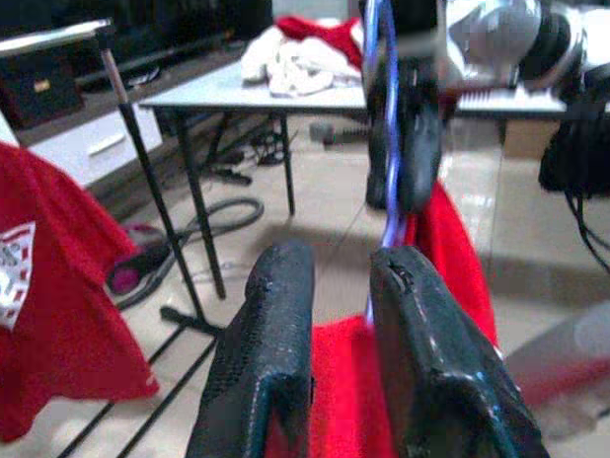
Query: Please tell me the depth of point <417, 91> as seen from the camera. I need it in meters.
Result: 0.223 m
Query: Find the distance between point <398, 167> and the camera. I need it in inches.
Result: 8.0 in
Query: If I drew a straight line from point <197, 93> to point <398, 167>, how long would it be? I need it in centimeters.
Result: 93.7 cm
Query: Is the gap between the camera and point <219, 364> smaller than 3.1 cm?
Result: no
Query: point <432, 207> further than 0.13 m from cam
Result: yes
